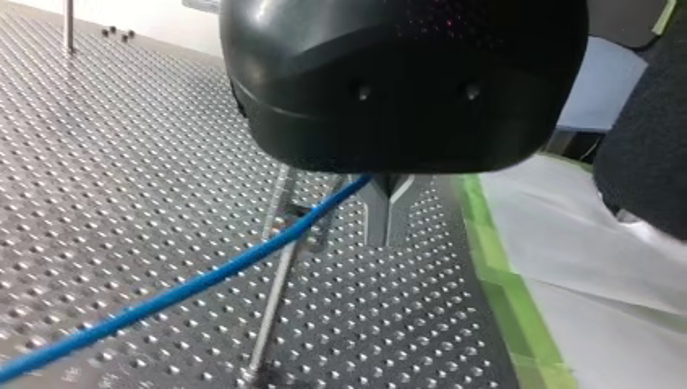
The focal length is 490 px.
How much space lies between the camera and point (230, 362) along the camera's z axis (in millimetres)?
314

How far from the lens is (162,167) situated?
489mm

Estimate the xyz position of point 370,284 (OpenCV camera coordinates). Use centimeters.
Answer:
(1.8, 6.4, 42.2)

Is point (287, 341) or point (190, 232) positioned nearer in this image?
point (287, 341)

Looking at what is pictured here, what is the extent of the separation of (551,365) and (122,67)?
2.113ft

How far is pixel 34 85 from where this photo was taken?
1.856 feet

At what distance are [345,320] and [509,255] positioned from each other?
241mm

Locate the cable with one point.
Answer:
[203,279]

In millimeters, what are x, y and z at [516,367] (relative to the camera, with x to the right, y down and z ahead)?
(130, 122, 385)

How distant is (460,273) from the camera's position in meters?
0.478

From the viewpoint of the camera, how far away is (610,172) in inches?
32.71

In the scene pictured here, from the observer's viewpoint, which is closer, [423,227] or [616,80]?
[423,227]

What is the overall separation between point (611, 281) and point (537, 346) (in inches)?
8.14

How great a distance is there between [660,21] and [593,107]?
409mm

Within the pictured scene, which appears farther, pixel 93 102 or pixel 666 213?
pixel 666 213

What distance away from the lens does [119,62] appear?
27.46 inches

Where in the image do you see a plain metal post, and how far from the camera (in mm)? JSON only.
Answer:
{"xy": [271, 312], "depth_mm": 285}

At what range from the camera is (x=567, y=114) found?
3.042ft

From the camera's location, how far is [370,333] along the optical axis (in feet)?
1.218
